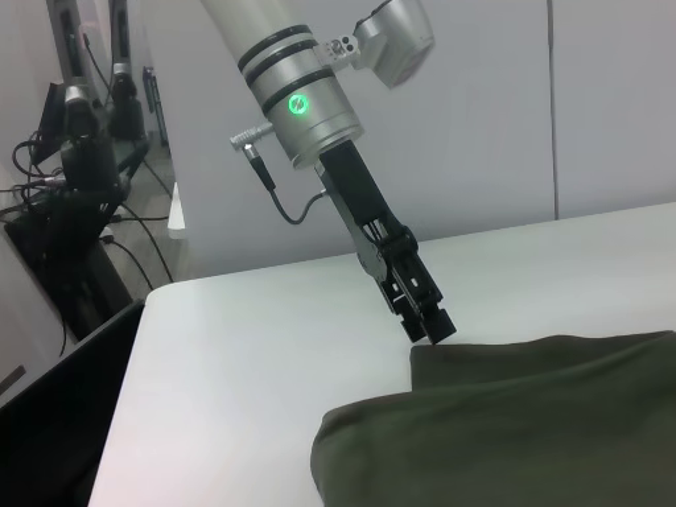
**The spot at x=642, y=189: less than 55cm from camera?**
No.

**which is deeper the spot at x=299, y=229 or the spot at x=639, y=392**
The spot at x=299, y=229.

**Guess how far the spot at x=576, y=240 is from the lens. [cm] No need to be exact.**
79cm.

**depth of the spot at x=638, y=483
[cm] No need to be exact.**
40cm.

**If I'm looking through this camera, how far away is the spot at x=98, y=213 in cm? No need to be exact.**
149cm.

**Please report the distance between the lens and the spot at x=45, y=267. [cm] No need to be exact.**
160cm.

